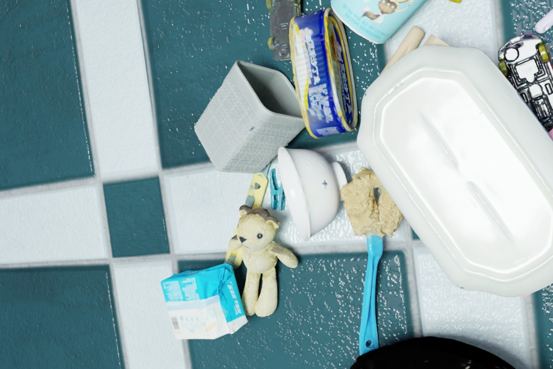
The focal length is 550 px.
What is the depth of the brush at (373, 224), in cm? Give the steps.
Opposite edges: (357, 173), (377, 347)
True span parallel to the image plane ≈ 21.1 cm
Span in pixels = sqrt((377 - 357)^2 + (347 - 173)^2) = 175 px
Distance from the camera = focal length * true span / span in pixels = 550 * 21.1 / 175 = 66.3 cm
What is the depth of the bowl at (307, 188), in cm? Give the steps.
Opposite edges: (305, 149), (305, 240)
True span parallel to the image plane ≈ 11.1 cm
Span in pixels = 240 - 149 = 91 px
Distance from the camera = focal length * true span / span in pixels = 550 * 11.1 / 91 = 67.1 cm
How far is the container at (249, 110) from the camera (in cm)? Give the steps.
Opposite edges: (289, 79), (209, 159)
True span parallel to the image plane ≈ 14.1 cm
Span in pixels = sqrt((289 - 209)^2 + (159 - 79)^2) = 113 px
Distance from the camera = focal length * true span / span in pixels = 550 * 14.1 / 113 = 68.6 cm
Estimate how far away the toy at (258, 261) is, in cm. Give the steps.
Opposite edges: (241, 206), (272, 313)
True span parallel to the image plane ≈ 14.7 cm
Span in pixels = sqrt((272 - 241)^2 + (313 - 206)^2) = 111 px
Distance from the camera = focal length * true span / span in pixels = 550 * 14.7 / 111 = 72.8 cm
